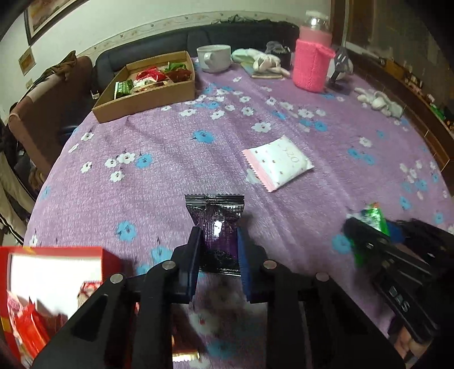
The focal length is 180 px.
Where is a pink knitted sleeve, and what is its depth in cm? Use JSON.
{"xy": [311, 68], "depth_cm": 25.1}
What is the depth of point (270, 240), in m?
0.14
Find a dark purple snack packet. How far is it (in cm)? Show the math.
Pixel: (216, 210)
Edge pixels: (213, 273), (214, 194)
Size in the image = √((214 − 213)² + (273 − 194)²) = 79 px
Actual size ≈ 5.9 cm
Depth = focal length × actual size / size in the image = 180 × 5.9 / 79 = 13.4 cm
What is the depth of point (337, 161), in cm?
18.2
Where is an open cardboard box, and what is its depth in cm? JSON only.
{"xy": [147, 99], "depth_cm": 25.7}
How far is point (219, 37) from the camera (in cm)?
94.3
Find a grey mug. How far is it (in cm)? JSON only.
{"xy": [214, 58], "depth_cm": 32.3}
